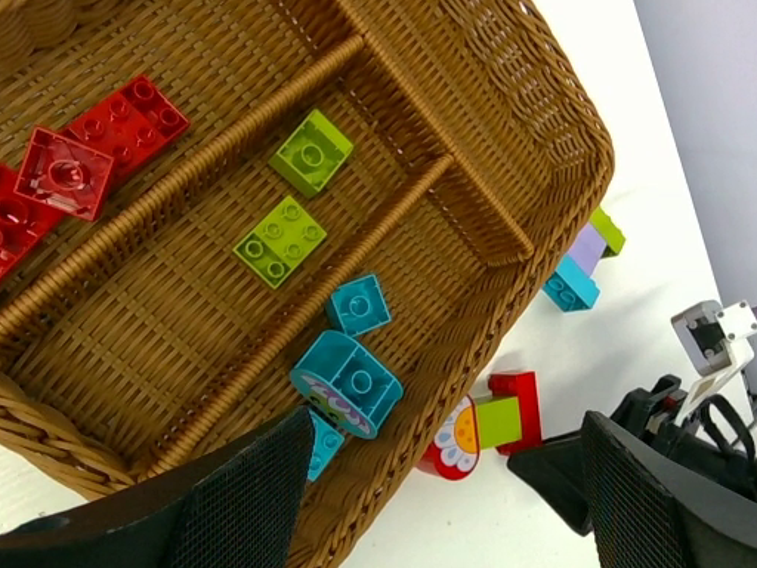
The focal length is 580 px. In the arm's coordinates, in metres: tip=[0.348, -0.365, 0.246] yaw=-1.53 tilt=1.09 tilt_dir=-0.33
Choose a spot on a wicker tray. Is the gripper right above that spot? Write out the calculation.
Wicker tray: at (145, 349)
Spot straight below the gripper: (235, 408)
Gap right in the picture ≈ -0.049 m
Gap up in the picture ≈ 0.030 m
Picture right, in the arm's axes = (cos(yaw), sin(yaw)) = (cos(-1.53), sin(-1.53)) = (0.041, -0.999)
Picture up, in the arm's axes = (-sin(yaw), cos(yaw)) = (0.999, 0.041)
Move = gap right * picture right + gap up * picture up = -0.049 * (0.041, -0.999) + 0.030 * (0.999, 0.041) = (0.028, 0.050) m
Target = tip + move = (0.348, -0.365) + (0.028, 0.050) = (0.376, -0.315) m
Distance to move = sqrt(0.028^2 + 0.050^2) = 0.057 m
Lined up (within 0.02 m)? 0.057 >= 0.02, so no
